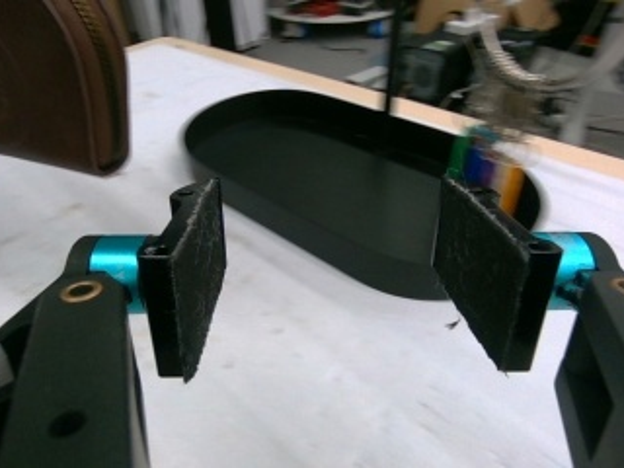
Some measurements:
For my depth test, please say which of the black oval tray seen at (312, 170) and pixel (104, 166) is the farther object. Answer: I'd go with the black oval tray seen at (312, 170).
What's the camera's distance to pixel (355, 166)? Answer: Close to 36.2 cm.
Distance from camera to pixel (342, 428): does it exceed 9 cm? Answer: yes
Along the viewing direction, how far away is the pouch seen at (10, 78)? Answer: About 16.3 cm.
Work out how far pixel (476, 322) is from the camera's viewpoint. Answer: Approximately 9.6 cm.
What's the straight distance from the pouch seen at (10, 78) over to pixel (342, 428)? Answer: The distance is about 20.4 cm.
